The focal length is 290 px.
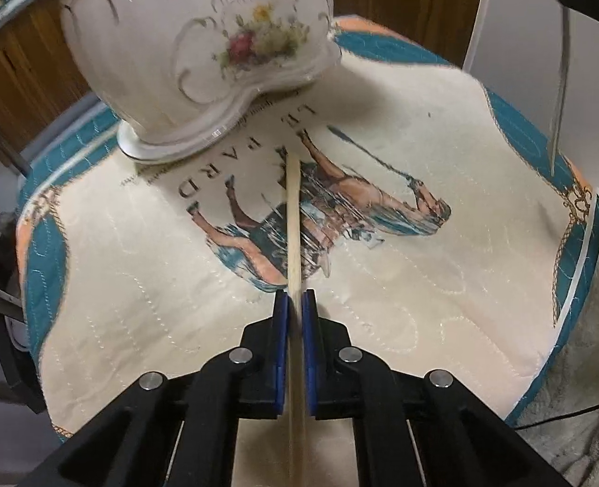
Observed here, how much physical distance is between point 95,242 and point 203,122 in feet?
0.342

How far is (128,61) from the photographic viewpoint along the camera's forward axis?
9.5 centimetres

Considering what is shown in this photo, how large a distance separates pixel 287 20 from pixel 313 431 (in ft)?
0.698

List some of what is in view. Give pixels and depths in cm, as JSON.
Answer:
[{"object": "wooden chopstick", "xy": [294, 214], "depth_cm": 15.1}, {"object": "white floral ceramic utensil holder", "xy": [202, 45], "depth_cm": 11.1}, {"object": "printed quilted cloth", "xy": [413, 279], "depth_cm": 13.2}]

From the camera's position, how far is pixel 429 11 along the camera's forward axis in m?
0.342

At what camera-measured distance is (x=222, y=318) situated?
13.0 centimetres

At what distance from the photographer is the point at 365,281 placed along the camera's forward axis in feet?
0.438

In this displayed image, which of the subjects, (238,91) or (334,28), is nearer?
(238,91)

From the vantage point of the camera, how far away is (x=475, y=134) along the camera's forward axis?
17.4 centimetres

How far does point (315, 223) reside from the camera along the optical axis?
14.9 cm

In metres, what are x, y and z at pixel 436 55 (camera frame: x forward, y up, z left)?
(0.226, 0.191, -0.144)

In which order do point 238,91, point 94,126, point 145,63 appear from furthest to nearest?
point 94,126 → point 238,91 → point 145,63

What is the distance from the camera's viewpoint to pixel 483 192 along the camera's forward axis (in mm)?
152

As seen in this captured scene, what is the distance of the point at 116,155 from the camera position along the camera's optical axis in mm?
184

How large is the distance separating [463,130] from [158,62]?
0.200 metres

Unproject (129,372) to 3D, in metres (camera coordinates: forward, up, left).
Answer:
(0.117, -0.066, 0.085)

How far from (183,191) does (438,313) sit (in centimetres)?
15.8

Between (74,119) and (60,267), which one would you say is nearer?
(60,267)
